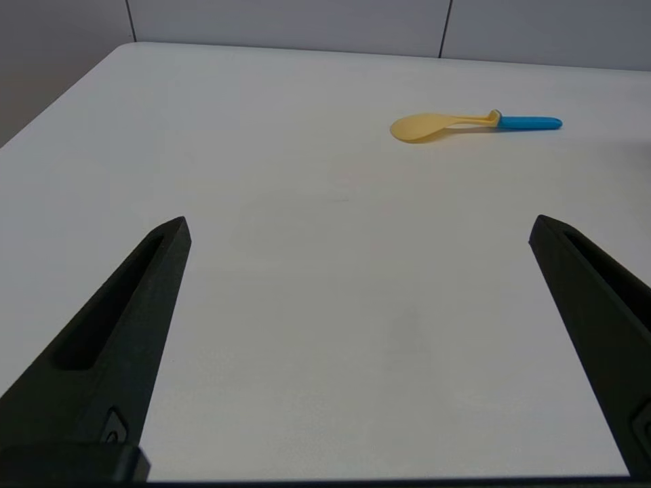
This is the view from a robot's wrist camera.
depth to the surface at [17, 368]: 21.4 cm
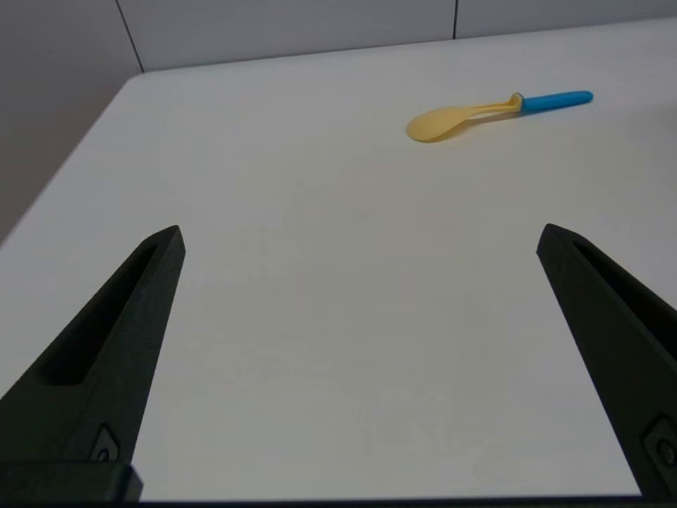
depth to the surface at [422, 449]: 20.9 cm
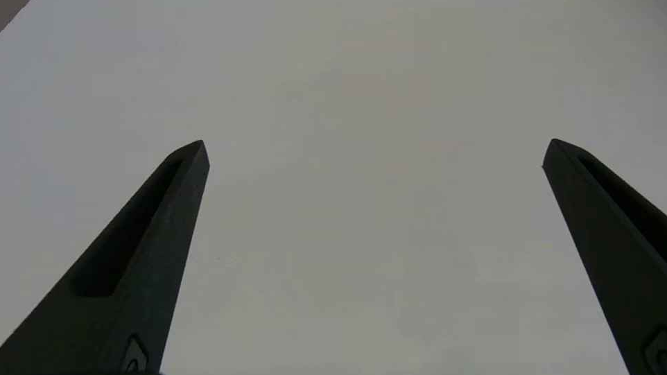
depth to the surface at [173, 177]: 10.4 cm
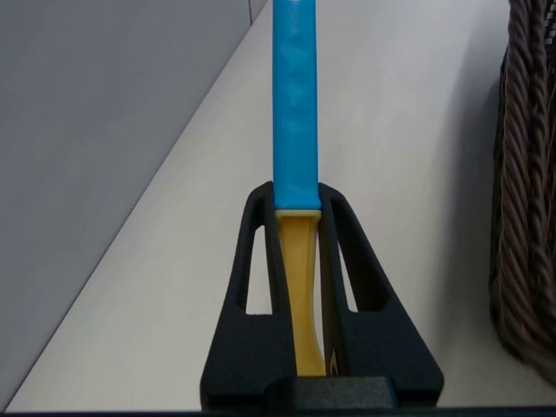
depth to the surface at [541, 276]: 14.5 cm
